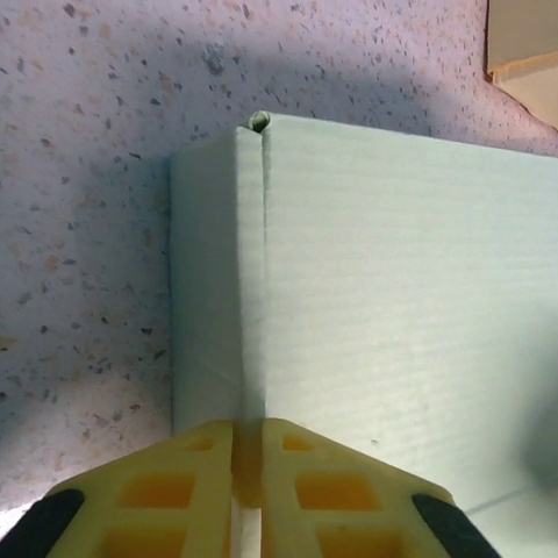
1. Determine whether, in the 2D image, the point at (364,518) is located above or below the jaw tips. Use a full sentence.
In the 2D image, the point at (364,518) is below the jaw tips.
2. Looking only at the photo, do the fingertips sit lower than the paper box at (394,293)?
Yes.
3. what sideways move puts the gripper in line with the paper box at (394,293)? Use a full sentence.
The sideways correction needed to align the end effector with the paper box at (394,293) is 1.3 inches right.
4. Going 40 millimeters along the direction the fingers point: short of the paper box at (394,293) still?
No.
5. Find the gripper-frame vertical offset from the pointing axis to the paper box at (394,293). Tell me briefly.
You'd move 0.9 inches up.
